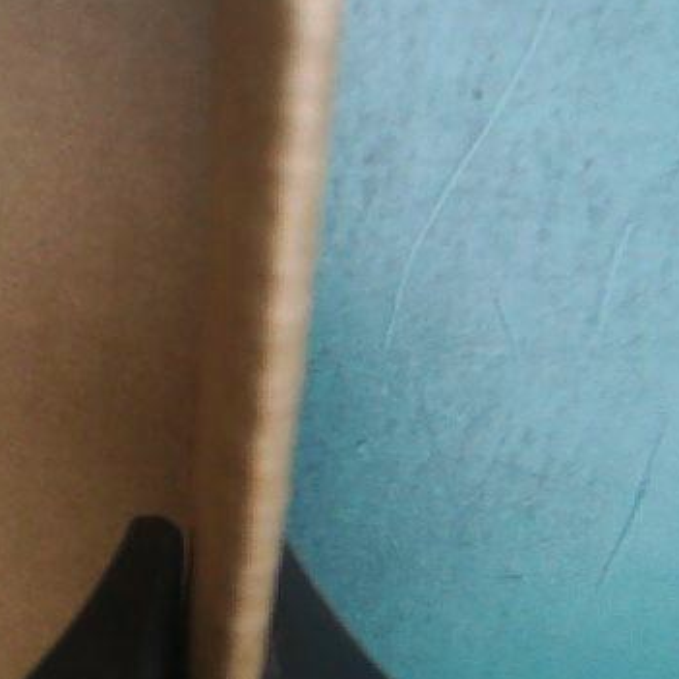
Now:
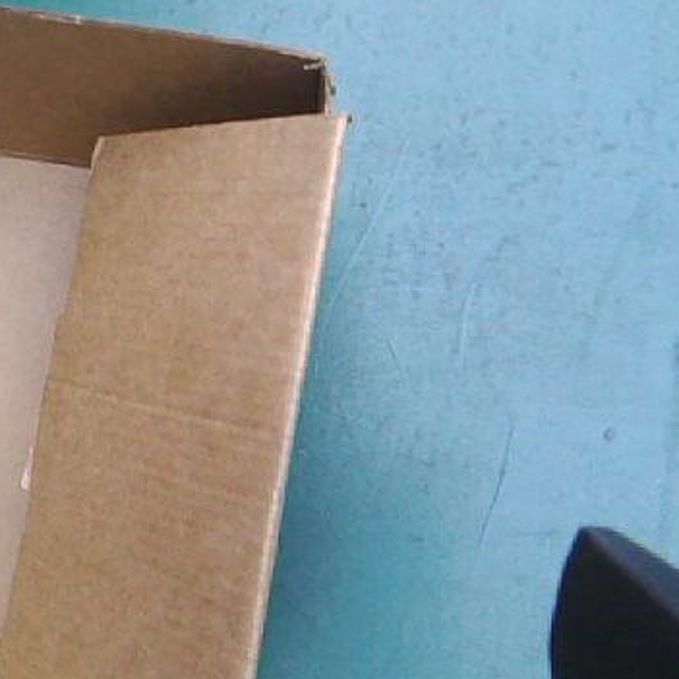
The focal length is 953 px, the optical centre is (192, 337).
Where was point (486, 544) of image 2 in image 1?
[607, 588]
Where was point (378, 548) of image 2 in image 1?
[457, 586]
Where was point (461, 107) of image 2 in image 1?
out of view
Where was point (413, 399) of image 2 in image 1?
[525, 386]
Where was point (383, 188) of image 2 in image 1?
[511, 71]
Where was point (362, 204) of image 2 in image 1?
[478, 93]
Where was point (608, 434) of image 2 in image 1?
out of view
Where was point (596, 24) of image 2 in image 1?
out of view
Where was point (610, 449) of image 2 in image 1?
out of view
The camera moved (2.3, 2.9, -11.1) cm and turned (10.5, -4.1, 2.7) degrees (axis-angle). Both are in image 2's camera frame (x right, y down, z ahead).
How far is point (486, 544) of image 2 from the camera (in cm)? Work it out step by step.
Match in image 1: (607, 588)
Lens distortion: small
With the camera's turn undone = (607, 588) rotated by (-10.5, 4.1, -2.7) degrees = (740, 776)
Shift in x = 740 - 486 = 254 px
Pixels from centre = 740 - 192 = 548 px
Depth = (focal length · move right - pixels from centre · move ahead) / shift = (953 · 2.3 - 548 · (-11.1)) / 254 = (2191.9 - (-6082.8)) / 254 = 8274.7 / 254 = 32.6 cm
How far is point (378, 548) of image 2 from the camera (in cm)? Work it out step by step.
Match in image 1: (457, 586)
Lens distortion: small
With the camera's turn undone = (457, 586) rotated by (-10.5, 4.1, -2.7) degrees = (570, 777)
Shift in y = 777 - 548 = 229 px
Pixels from centre = 777 - 337 = 440 px
Depth = (focal length · move down - pixels from centre · move ahead) / shift = (953 · 2.9 - 440 · (-11.1)) / 229 = (2763.7 - (-4884)) / 229 = 7647.7 / 229 = 33.4 cm
